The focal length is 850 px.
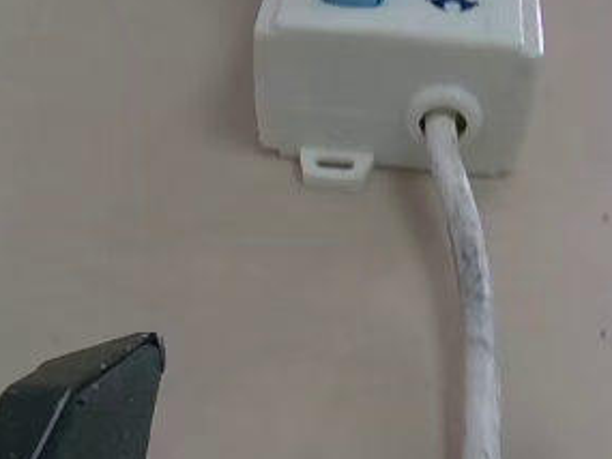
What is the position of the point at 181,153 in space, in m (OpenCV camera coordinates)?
(-0.026, -0.016, 0.186)

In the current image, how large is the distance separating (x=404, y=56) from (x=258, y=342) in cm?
6.3

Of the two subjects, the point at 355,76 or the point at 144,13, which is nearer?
the point at 355,76

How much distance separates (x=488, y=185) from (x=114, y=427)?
116mm

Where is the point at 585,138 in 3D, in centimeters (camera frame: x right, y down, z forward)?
(6.4, -2.1, 19.2)

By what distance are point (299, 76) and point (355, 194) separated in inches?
1.05

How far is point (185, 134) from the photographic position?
190mm

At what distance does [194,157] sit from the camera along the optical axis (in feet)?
0.607

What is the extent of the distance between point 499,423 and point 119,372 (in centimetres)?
6.7

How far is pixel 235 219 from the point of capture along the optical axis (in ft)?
0.569

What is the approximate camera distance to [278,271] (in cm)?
16.4

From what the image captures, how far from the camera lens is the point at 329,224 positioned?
0.567 ft

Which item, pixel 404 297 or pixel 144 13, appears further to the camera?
pixel 144 13

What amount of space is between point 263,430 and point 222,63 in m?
0.102

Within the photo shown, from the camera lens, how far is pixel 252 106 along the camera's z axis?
7.79 inches

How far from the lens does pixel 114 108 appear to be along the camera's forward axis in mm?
195

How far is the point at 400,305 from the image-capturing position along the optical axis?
0.158 metres

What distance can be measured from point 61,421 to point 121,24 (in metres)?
0.159

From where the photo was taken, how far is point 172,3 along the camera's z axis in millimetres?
223

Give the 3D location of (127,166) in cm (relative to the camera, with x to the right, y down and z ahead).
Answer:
(-3.7, -1.3, 18.3)
